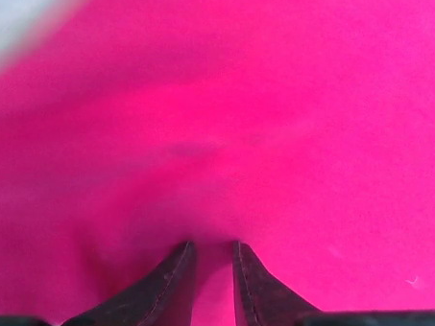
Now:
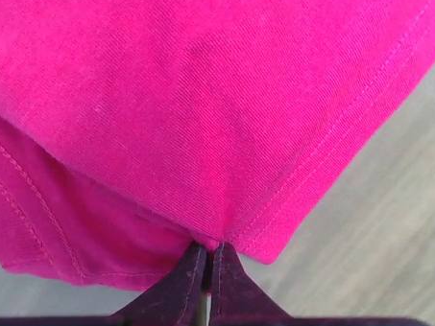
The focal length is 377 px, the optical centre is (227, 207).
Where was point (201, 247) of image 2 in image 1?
on the gripper
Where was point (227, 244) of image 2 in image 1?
on the gripper
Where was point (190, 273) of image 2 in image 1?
on the gripper
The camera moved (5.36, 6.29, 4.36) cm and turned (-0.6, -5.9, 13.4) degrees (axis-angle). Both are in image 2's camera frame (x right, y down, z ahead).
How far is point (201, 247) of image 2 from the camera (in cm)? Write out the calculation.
Match in image 1: it moves with the camera, so can't triangulate
Estimated depth ≈ 13.3 cm
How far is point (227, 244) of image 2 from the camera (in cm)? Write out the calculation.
Match in image 1: it moves with the camera, so can't triangulate
Estimated depth ≈ 13.6 cm
